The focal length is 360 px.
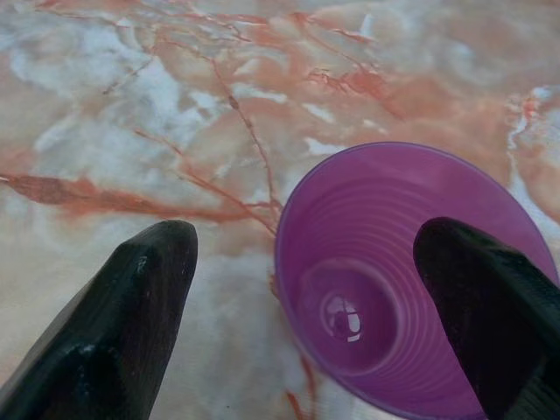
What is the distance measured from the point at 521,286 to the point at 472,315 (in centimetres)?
1.5

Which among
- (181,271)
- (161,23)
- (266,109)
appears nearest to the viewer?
(181,271)

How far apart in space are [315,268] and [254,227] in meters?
0.04

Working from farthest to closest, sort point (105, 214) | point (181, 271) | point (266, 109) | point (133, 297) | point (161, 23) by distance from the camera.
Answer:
point (161, 23)
point (266, 109)
point (105, 214)
point (181, 271)
point (133, 297)

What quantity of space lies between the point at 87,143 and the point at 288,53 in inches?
5.89

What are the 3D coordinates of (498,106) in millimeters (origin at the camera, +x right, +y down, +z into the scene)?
(147, -73, 244)

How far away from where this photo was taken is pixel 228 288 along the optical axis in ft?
0.55

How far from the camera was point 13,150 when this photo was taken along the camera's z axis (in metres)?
0.20

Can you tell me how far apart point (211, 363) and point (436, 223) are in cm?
11.2

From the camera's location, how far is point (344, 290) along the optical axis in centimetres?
17.0

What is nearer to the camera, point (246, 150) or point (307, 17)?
point (246, 150)

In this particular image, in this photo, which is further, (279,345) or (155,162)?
(155,162)

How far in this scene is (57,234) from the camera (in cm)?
17.7

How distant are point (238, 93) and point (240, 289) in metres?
0.13

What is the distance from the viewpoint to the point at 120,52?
246mm

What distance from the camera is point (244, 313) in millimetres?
163

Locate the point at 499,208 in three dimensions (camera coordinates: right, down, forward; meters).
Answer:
(0.062, -0.001, 0.104)

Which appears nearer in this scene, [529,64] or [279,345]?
[279,345]

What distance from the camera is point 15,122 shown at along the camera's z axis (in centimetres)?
21.0

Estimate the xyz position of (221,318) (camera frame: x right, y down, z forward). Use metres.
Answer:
(-0.030, 0.049, 0.161)

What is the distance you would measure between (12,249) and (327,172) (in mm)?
163

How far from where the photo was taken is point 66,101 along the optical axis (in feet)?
0.72

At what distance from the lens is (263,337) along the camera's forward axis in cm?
15.9
